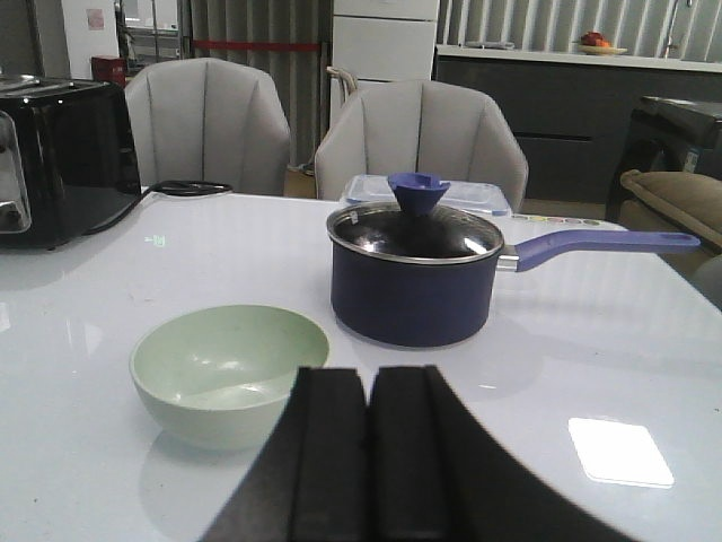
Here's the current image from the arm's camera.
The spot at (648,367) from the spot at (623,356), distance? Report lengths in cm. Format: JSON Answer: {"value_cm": 2.3}
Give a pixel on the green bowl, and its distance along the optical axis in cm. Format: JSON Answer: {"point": [228, 373], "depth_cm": 44.7}
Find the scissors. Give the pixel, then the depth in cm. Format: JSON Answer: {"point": null, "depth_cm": null}
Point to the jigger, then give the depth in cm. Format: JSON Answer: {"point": null, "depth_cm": null}
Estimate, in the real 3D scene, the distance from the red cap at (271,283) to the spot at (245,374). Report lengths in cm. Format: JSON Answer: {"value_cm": null}
